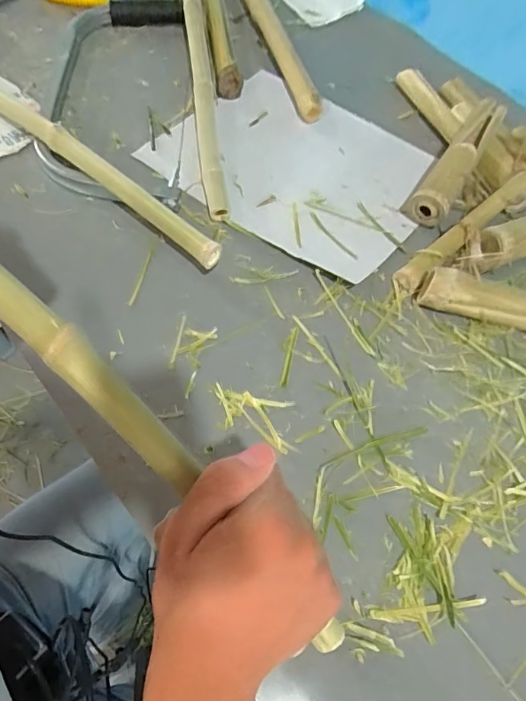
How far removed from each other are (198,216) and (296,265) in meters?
0.107

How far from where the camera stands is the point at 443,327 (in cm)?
41.7

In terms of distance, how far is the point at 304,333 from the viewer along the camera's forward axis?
1.276 ft

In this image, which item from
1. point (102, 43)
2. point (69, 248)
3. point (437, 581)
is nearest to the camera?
point (437, 581)

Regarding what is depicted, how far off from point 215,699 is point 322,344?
0.277 metres

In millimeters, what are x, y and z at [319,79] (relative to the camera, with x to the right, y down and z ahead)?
(57, -309, 624)

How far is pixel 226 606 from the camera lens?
174 mm

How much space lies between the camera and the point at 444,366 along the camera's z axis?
1.293 ft

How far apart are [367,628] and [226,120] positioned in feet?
1.742

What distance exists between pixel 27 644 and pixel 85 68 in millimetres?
616

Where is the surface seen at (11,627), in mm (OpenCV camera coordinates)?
(-229, 254, 316)

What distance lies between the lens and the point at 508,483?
0.335 meters

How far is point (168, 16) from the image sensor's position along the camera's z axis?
2.039 feet

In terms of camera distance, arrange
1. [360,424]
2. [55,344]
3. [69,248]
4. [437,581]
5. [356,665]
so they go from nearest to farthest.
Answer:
1. [55,344]
2. [356,665]
3. [437,581]
4. [360,424]
5. [69,248]

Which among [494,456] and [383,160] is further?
[383,160]

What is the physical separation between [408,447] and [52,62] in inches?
22.73

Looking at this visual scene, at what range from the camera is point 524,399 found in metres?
0.385

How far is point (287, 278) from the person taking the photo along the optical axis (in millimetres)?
422

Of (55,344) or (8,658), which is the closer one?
(55,344)

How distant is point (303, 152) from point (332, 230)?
11.2 cm

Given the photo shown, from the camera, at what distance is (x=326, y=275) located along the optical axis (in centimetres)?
42.8

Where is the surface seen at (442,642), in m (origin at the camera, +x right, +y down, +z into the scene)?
(0.112, 0.189, 0.257)

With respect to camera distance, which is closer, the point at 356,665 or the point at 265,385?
the point at 356,665
